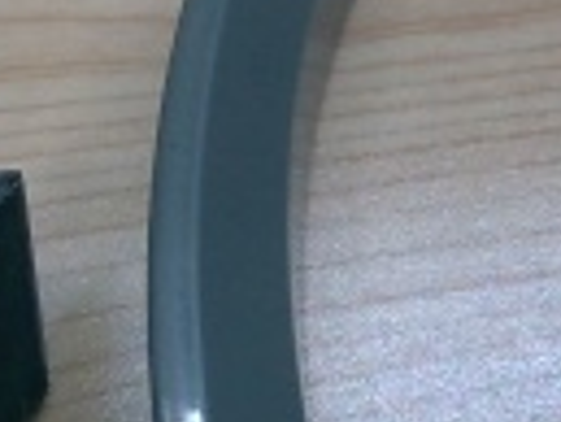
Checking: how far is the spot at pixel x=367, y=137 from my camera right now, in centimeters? 11.2 centimeters.
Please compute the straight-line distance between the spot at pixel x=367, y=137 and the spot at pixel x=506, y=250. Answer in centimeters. 2.1 centimeters.
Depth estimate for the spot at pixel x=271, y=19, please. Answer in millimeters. 94 millimeters.
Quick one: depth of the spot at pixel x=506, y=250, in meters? 0.104 meters.
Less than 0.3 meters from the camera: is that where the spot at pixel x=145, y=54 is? Yep.
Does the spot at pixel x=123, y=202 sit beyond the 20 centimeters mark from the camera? Nope.
